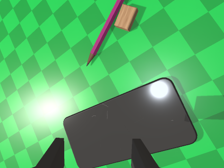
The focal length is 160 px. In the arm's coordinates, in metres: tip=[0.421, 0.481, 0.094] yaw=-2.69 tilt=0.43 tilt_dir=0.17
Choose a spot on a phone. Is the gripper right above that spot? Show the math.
Phone: at (128, 120)
Spot straight below the gripper: (125, 123)
Offset right in the picture ≈ 0.003 m
Offset up in the picture ≈ 0.004 m
Picture right, in the arm's axes = (cos(yaw), sin(yaw)) = (cos(-2.69), sin(-2.69)) = (-0.900, -0.436)
Picture up, in the arm's axes = (-sin(yaw), cos(yaw)) = (0.436, -0.900)
Move = offset right * picture right + offset up * picture up = 0.003 * (-0.900, -0.436) + 0.004 * (0.436, -0.900) = (-0.001, -0.005) m
New position = tip + move = (0.421, 0.481) + (-0.001, -0.005) = (0.420, 0.476) m
Distance to move = sqrt((-0.001)^2 + (-0.005)^2) = 0.005 m
Lined up (within 0.02 m)? 0.005 < 0.02, so yes
